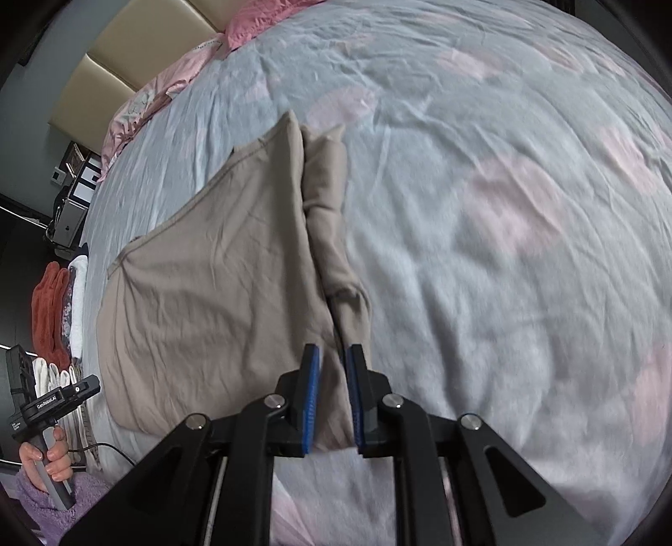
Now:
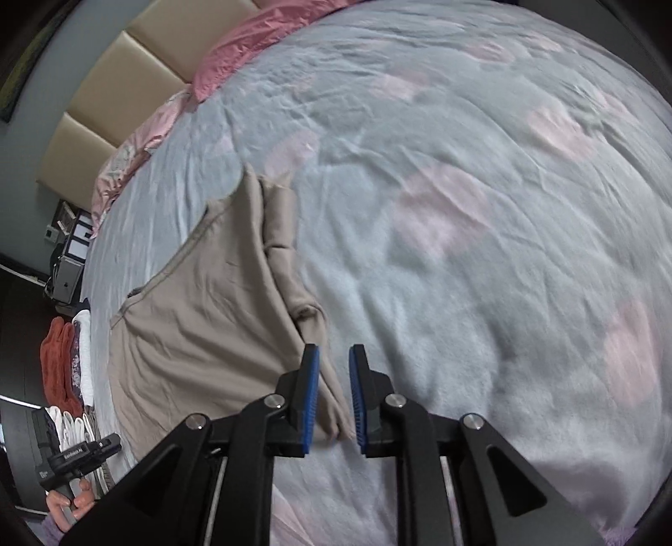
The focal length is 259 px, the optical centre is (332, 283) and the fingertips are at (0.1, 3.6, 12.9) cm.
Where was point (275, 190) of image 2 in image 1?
[324, 142]
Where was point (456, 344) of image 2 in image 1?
[517, 355]
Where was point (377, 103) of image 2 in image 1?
[445, 75]
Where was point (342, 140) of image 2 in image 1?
[404, 104]
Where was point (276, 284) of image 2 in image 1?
[313, 251]
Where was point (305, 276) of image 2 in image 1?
[351, 248]
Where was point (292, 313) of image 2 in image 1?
[328, 291]
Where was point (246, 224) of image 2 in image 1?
[284, 175]
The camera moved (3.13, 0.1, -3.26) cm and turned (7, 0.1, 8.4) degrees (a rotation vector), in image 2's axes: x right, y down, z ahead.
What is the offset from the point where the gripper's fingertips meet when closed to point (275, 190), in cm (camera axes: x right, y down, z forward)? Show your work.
Same point in image 1: (324, 142)
Lens distortion: large, but it has little effect on this depth
With the camera's turn undone = (324, 142) rotated by (-7, -0.1, -8.4) degrees = (307, 183)
Shift in x = 307 - 275 = 32 px
Pixels from centre = 307 - 332 = -25 px
Depth = (focal length × move right - pixels from centre × move ahead) / shift = (259 × 3.13 - (-25) × (-3.26)) / 32 = (810.67 - 81.5) / 32 = 729.17 / 32 = 22.8 cm
Right of the camera ≈ -5.3 cm
Down from the camera ≈ -8.7 cm
Offset = (right, down, depth) - fingertips = (-5.3, -8.7, 22.8) - (0.1, 3.6, 12.9) = (-5.4, -12.3, 9.9) cm
Between the fingers? no
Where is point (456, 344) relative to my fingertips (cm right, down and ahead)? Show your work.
Same point in image 1: (517, 355)
Lens distortion: too large to triangulate
Estimated depth ≈ 13.6 cm
Right of the camera ≈ 7.3 cm
Down from the camera ≈ 3.6 cm
Offset = (right, down, depth) - fingertips = (7.3, 3.6, 13.6) - (0.1, 3.6, 12.9) = (7.2, 0.0, 0.7) cm
Between the fingers? no
